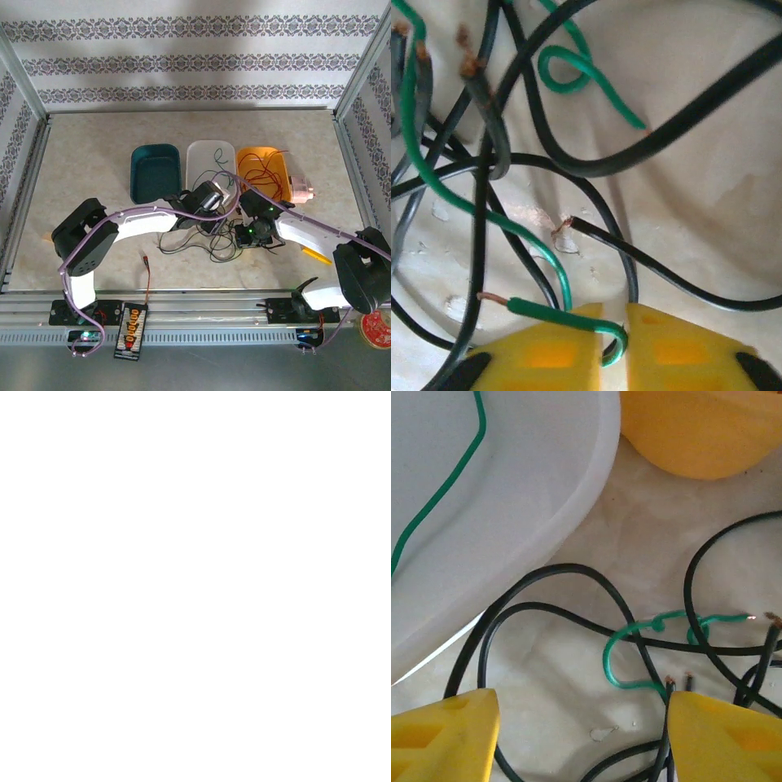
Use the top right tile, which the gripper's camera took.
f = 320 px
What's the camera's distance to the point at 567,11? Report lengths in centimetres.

around 8.1 centimetres

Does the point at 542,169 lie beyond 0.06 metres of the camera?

yes

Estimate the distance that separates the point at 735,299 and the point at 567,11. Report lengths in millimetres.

around 94 millimetres

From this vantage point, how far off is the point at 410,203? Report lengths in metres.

around 0.117 metres

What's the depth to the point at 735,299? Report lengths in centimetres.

around 9.5 centimetres

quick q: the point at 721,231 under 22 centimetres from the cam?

yes

